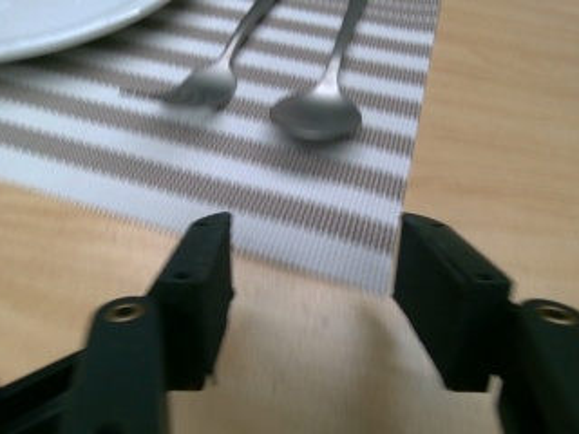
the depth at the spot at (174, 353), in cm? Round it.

About 7 centimeters

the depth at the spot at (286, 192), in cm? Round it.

About 14 centimeters

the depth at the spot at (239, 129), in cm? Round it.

About 16 centimeters

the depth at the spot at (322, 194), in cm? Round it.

About 14 centimeters

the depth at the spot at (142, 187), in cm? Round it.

About 14 centimeters

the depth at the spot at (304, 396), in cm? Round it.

About 11 centimeters

